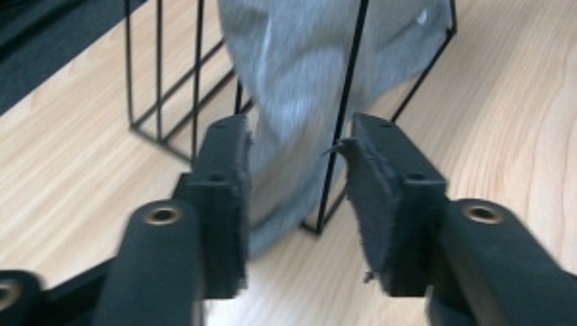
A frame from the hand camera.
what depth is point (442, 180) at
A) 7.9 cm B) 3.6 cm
A)
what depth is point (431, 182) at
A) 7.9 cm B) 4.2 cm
A)
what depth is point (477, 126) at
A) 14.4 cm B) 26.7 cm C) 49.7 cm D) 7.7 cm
B)
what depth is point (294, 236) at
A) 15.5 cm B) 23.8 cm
B)
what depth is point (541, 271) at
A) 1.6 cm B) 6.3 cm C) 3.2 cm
B)
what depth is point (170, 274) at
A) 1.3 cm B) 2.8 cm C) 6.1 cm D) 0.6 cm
C)
